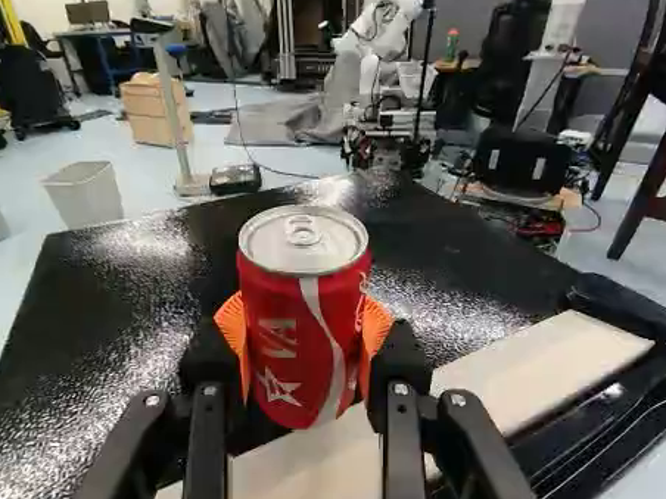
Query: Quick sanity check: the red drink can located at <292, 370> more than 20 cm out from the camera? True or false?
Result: false
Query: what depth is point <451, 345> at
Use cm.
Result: 26 cm
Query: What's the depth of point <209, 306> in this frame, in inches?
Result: 12 in
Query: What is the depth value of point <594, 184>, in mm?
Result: 2469 mm
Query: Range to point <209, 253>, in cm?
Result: 36 cm
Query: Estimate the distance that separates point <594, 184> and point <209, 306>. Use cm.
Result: 290 cm
